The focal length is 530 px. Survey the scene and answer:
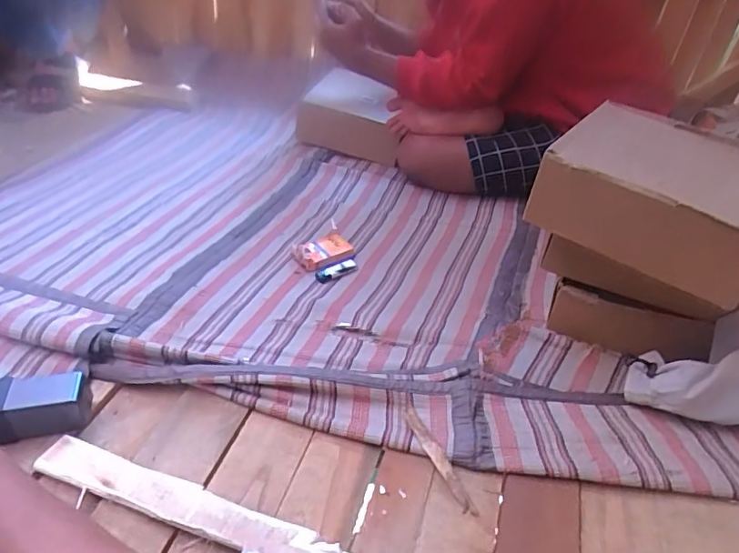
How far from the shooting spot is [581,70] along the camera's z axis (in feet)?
3.557

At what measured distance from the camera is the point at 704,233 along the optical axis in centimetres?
56.7

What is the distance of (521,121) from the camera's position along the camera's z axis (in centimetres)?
114.3

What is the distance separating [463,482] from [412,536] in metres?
0.087

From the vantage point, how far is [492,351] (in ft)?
2.508

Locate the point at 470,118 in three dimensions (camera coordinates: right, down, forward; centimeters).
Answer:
(21.5, -33.7, 113.0)

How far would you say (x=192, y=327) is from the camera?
30.43 inches

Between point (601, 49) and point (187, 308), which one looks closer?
point (187, 308)

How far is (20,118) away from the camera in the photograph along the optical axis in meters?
1.336

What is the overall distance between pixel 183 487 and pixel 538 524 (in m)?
0.389

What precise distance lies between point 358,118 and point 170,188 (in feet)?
1.452

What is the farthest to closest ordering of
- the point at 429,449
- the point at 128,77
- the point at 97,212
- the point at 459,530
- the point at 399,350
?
the point at 128,77 > the point at 97,212 > the point at 399,350 > the point at 429,449 > the point at 459,530

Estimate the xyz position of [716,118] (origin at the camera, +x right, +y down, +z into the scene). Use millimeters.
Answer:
(888, -404, 1355)

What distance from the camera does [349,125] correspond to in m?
1.238

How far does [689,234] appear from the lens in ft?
1.894

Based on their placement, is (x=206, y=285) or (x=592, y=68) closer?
(x=206, y=285)

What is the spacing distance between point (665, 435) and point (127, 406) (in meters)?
0.680

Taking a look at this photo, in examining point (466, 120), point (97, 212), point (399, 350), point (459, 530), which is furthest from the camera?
point (466, 120)

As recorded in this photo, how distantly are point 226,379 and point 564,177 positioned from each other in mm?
493

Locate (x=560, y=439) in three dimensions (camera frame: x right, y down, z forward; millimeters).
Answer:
(235, 202, 653)

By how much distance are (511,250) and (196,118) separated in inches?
31.34

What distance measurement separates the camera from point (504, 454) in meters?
0.639

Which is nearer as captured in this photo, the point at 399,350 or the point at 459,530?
the point at 459,530
